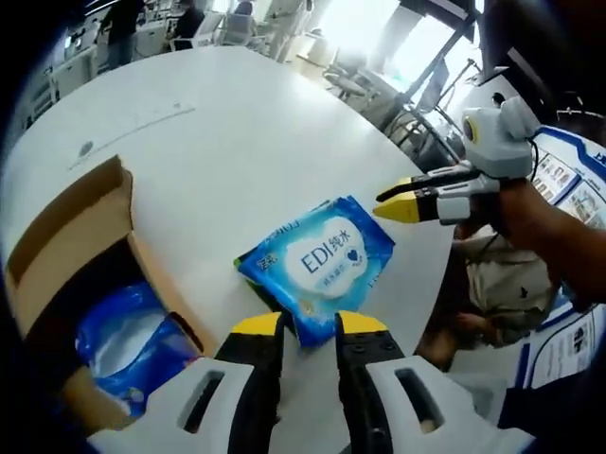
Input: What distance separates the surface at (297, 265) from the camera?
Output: The camera is separated from the surface at (297, 265) by 7.3 inches.
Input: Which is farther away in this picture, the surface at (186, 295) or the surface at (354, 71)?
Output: Of the two, the surface at (186, 295) and the surface at (354, 71), the farther is the surface at (354, 71).
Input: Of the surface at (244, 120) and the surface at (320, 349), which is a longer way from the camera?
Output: Depth comparison of the surface at (244, 120) and the surface at (320, 349): the farther is the surface at (244, 120).
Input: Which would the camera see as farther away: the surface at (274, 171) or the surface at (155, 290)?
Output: In this photo, of the surface at (274, 171) and the surface at (155, 290), the more distant one is the surface at (274, 171).
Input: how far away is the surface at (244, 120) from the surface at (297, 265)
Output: The segment joining the surface at (297, 265) and the surface at (244, 120) has a length of 11.6 inches.
